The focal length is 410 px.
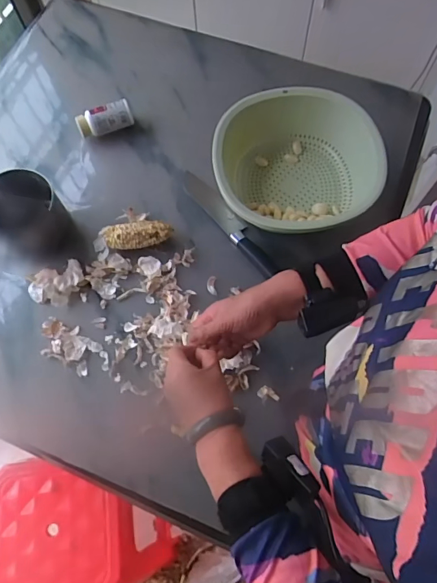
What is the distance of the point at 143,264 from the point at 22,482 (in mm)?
585

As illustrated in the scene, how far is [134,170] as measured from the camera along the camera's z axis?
0.815 metres

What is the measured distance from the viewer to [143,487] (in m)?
0.625

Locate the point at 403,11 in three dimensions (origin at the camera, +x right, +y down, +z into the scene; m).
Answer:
(0.516, -0.780, 1.152)

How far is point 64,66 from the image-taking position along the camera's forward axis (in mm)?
952

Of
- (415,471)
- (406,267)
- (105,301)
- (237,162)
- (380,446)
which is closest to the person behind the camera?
(415,471)

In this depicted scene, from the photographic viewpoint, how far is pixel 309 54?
1.391 metres

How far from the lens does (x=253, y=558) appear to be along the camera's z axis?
37.3 centimetres

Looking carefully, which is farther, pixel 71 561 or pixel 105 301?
pixel 71 561

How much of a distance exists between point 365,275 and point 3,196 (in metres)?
0.610

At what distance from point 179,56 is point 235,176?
0.329 m

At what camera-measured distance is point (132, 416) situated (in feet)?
2.168

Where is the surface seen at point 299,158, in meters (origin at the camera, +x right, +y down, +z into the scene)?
(0.160, -0.262, 0.815)

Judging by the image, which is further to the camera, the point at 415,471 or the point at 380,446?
the point at 380,446

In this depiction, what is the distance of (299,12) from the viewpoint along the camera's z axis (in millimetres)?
1293

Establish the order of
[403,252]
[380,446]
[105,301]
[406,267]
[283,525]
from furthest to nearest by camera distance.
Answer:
[105,301] → [403,252] → [283,525] → [406,267] → [380,446]

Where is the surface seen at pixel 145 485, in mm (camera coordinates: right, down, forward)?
(-110, 294, 627)

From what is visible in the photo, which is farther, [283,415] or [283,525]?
[283,415]

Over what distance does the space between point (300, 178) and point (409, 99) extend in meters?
0.316

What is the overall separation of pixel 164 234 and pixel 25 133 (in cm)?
152.9

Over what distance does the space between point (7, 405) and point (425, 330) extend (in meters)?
0.624

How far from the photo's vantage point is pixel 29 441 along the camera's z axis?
0.649 metres

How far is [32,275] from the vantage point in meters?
0.740
